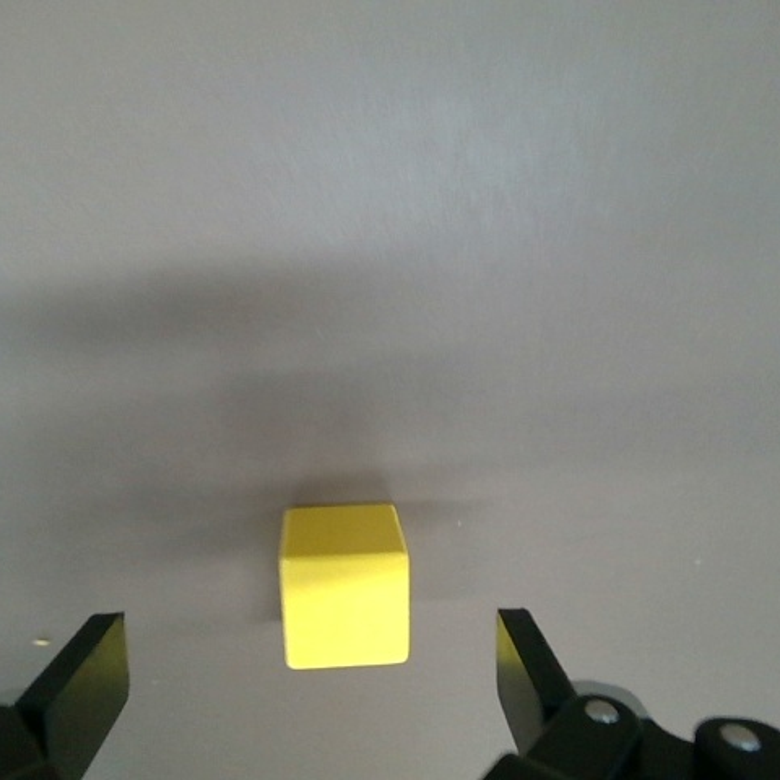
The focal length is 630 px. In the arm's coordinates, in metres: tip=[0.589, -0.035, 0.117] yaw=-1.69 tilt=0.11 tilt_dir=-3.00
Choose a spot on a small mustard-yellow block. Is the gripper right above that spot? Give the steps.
Small mustard-yellow block: pixel (343, 553)
Where the gripper would land: (318, 469)
Offset right in the image ≈ 0.010 m
Offset up in the image ≈ -0.021 m
Image right, in the arm's axes = (cos(yaw), sin(yaw)) = (cos(-1.69), sin(-1.69)) = (-0.119, -0.993)
Image up, in the arm's axes = (-sin(yaw), cos(yaw)) = (0.993, -0.119)
Move = offset right × image right + offset up × image up = 0.010 × (-0.119, -0.993) + (-0.021) × (0.993, -0.119) = (-0.022, -0.007) m
Target = tip + move = (0.589, -0.035) + (-0.022, -0.007) = (0.567, -0.042) m
Distance to move = √((-0.022)² + (-0.007)²) = 0.023 m
Lined up (within 0.02 m)? 0.023 ≥ 0.02, so no
